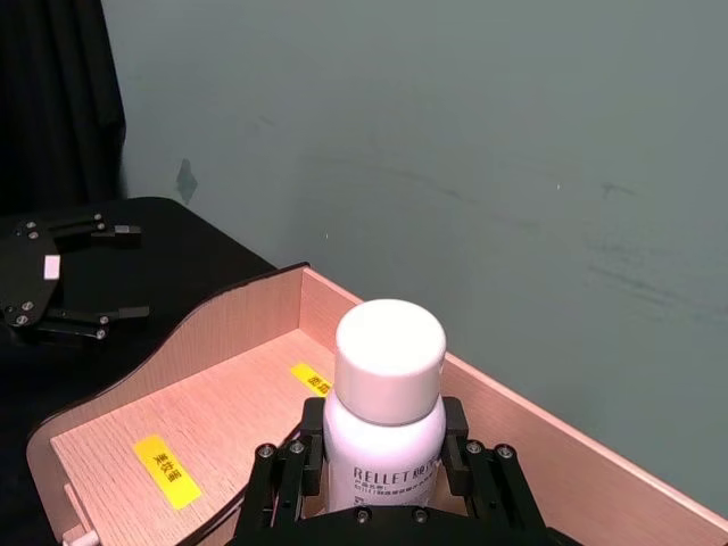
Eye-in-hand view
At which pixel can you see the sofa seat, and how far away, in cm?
Not in the image
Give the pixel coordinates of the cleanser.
(388, 366)
